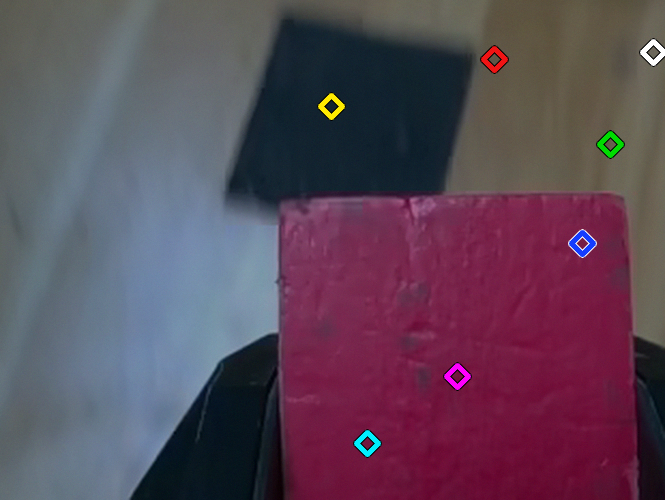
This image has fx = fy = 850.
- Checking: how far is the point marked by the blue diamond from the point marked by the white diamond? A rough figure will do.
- A straight line from the point marked by the blue diamond to the point marked by the white diamond would be 11 cm long.
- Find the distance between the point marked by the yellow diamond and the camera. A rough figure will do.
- The z-distance from the camera to the point marked by the yellow diamond is 20 cm.
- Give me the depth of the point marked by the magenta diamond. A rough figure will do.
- The depth of the point marked by the magenta diamond is 10 cm.
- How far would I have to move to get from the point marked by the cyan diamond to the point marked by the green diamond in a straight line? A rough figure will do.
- Measured point to point, the point marked by the cyan diamond and the point marked by the green diamond are 12 cm apart.
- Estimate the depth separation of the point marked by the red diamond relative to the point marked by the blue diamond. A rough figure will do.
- The camera's distance to the point marked by the red diamond is greater than its distance to the point marked by the blue diamond by 10 cm.
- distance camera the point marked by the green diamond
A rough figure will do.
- Along the camera's viewing axis, the point marked by the green diamond is 19 cm out.
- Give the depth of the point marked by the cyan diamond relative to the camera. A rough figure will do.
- In camera coordinates, the point marked by the cyan diamond has a depth of 10 cm.
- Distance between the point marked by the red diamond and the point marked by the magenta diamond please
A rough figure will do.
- The real-world distance between the point marked by the red diamond and the point marked by the magenta diamond is approximately 12 cm.
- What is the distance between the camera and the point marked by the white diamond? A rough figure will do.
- The point marked by the white diamond appears at a camera distance of 20 cm.
